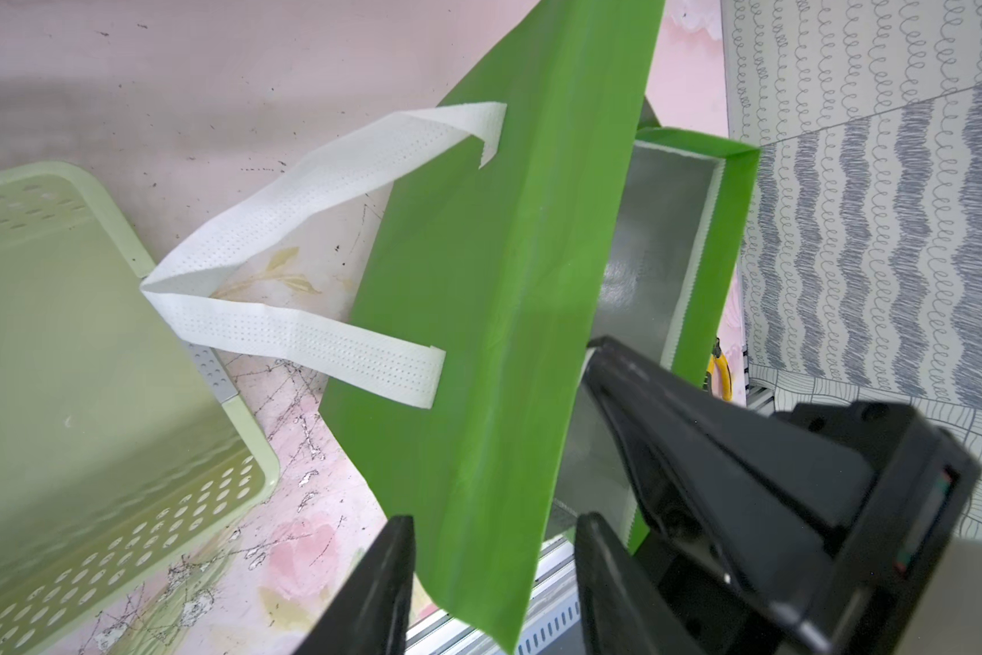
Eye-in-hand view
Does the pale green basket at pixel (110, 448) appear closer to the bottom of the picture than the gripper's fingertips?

No.

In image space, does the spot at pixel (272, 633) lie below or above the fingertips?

Below.

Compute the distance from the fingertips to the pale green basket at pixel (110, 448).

About 334 mm.

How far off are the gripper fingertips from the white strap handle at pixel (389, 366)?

About 76 mm.

